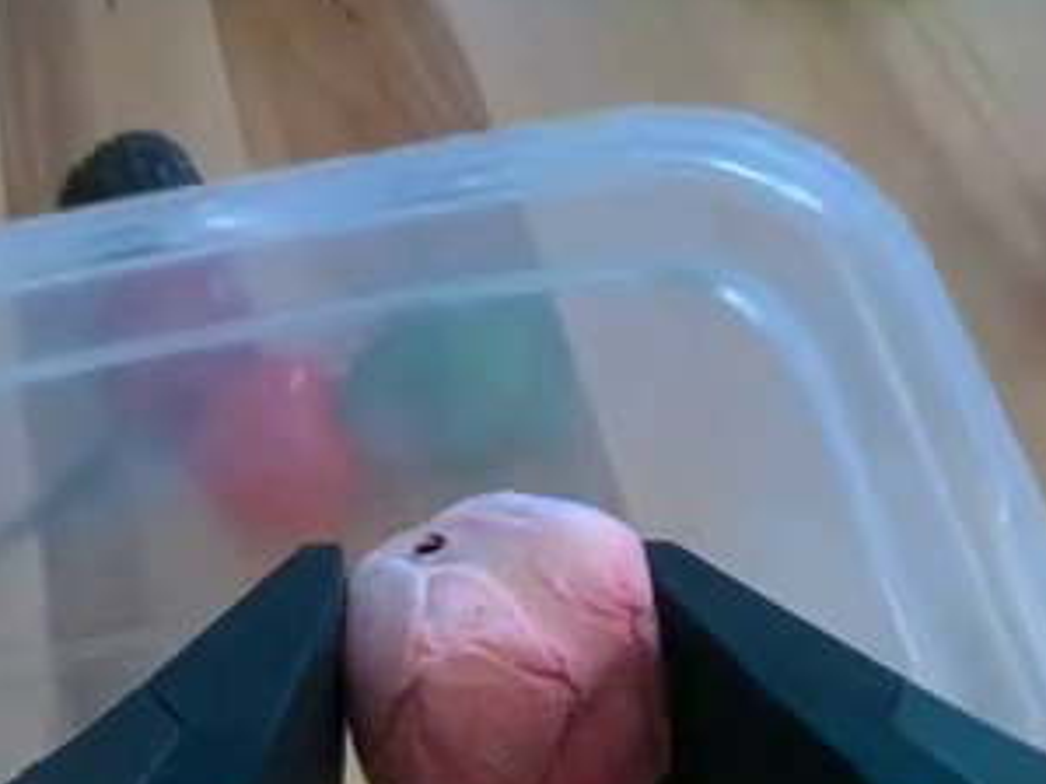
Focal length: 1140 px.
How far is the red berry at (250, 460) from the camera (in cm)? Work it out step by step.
Actual span ≈ 2.5 cm
Edges: (190, 479), (344, 431)
Apparent span = √((344 - 190)² + (479 - 431)²) = 161 px
Distance = focal length · actual span / apparent span = 1140 · 2.5 / 161 = 17.7 cm
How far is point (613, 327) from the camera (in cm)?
18.2
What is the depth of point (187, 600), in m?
0.169
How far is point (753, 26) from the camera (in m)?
0.208
